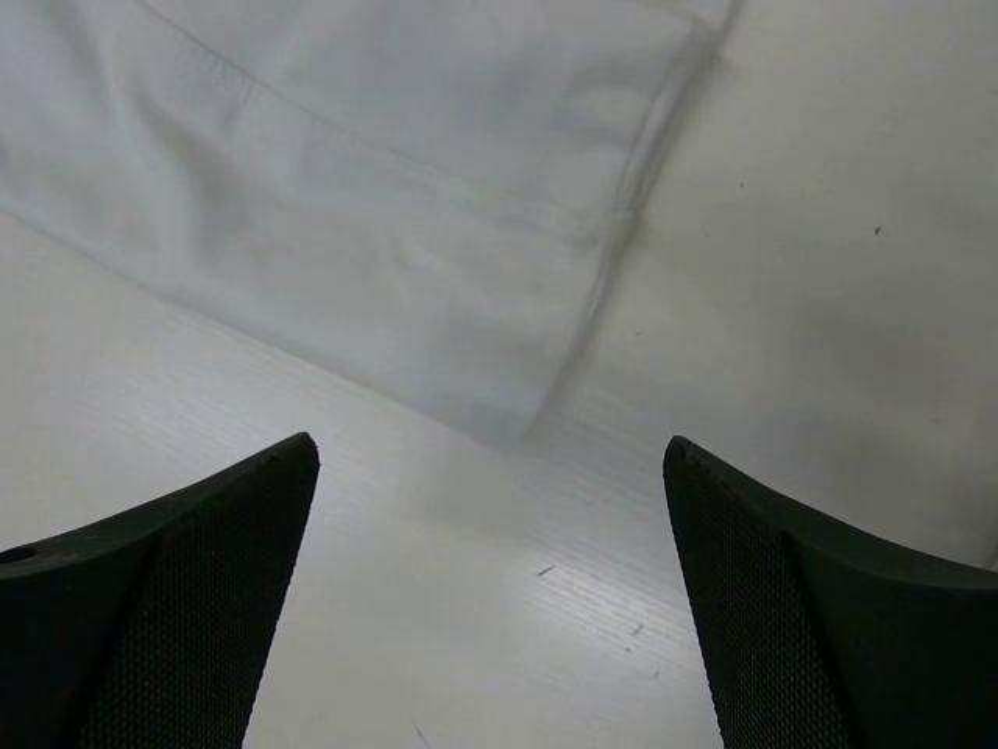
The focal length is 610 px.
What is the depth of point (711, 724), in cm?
26.1
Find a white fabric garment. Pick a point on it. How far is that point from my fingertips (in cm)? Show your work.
Where the fingertips would meet: at (488, 449), depth ≈ 14.9 cm
White fabric garment: at (396, 188), depth ≈ 21.9 cm
Forward = object depth - fingertip depth = 21.9 - 14.9 = 7.0 cm
Right of the fingertips ≈ -3.6 cm
Down from the fingertips ≈ -8.4 cm
Total distance = √(forward² + right² + down²) = √(7.0² + (-3.6)² + (-8.4)²) = 11.5 cm
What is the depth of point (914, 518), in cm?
23.8
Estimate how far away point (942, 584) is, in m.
0.061
